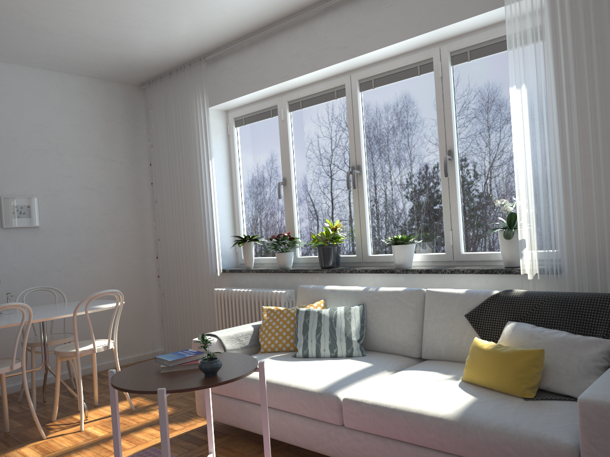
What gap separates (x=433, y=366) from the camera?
2822 mm

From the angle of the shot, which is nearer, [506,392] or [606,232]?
[506,392]

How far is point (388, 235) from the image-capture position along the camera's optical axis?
13.0 feet

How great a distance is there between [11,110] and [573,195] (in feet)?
15.0

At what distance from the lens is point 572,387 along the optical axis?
2.21 meters

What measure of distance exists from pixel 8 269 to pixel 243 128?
2.44 metres

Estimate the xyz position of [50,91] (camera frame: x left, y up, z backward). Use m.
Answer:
(2.39, 1.38, -4.96)

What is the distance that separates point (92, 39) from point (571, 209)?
3.77 metres

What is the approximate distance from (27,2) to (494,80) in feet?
10.3

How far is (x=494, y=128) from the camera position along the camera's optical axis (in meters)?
3.37

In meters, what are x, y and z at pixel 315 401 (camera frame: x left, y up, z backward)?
(-0.05, -0.82, -2.64)

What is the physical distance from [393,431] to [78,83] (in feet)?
14.8

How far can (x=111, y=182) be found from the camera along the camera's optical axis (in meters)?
5.36

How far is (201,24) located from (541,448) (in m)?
3.70

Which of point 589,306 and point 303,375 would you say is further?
point 303,375

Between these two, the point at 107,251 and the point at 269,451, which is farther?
the point at 107,251

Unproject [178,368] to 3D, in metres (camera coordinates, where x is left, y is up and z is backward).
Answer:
(0.54, -0.56, -2.26)

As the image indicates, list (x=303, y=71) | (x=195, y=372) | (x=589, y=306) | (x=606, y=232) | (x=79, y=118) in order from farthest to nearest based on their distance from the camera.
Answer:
(x=79, y=118) → (x=303, y=71) → (x=606, y=232) → (x=589, y=306) → (x=195, y=372)

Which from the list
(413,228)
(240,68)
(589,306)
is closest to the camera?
(589,306)

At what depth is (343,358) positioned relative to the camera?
3.12 metres

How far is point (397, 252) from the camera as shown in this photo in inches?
143

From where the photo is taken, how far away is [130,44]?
4453 millimetres

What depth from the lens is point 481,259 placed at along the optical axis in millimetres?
3433
